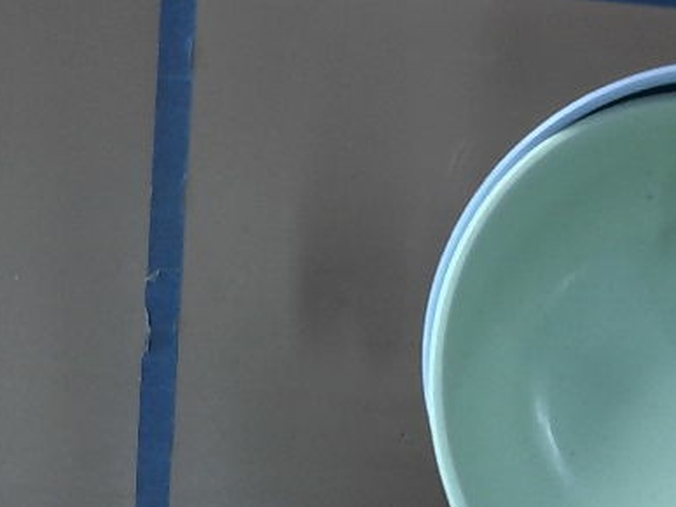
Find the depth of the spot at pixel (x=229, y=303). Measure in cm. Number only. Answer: 25
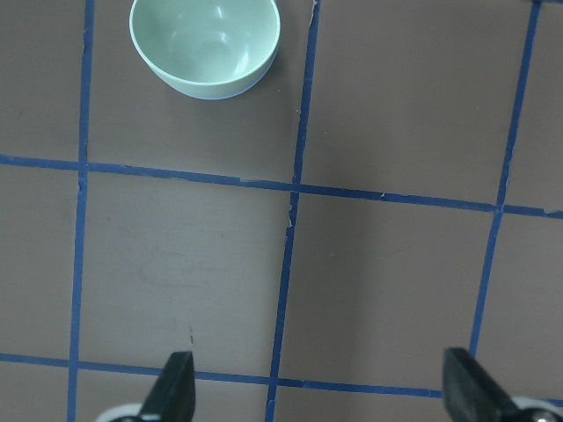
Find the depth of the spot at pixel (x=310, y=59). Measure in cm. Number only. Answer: 45
